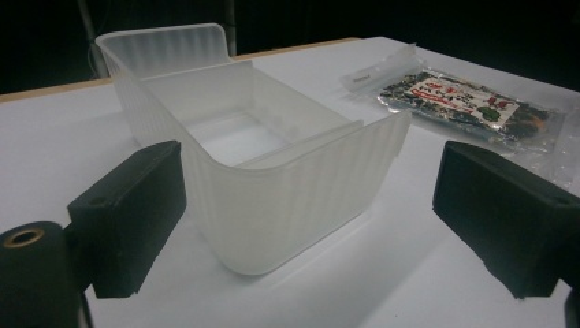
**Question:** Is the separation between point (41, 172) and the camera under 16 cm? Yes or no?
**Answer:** No

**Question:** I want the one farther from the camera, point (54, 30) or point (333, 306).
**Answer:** Point (54, 30)

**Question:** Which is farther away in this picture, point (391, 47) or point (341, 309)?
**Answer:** Point (391, 47)

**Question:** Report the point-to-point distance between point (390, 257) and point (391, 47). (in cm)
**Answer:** 56.7 cm

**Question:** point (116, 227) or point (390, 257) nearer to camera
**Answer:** Point (116, 227)

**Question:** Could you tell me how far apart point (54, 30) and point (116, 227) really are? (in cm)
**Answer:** 213.0 cm

